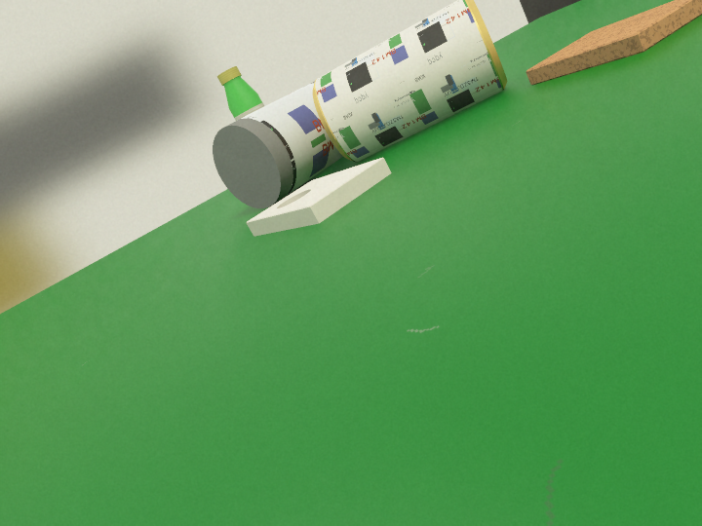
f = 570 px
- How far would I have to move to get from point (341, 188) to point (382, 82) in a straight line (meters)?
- 0.115 meters
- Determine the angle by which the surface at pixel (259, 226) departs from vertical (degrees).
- 0°
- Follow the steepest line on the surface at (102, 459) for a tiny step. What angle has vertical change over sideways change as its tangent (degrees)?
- 0°
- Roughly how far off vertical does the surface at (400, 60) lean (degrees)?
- 31°
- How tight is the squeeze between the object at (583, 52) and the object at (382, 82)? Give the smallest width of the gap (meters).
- 0.022 meters
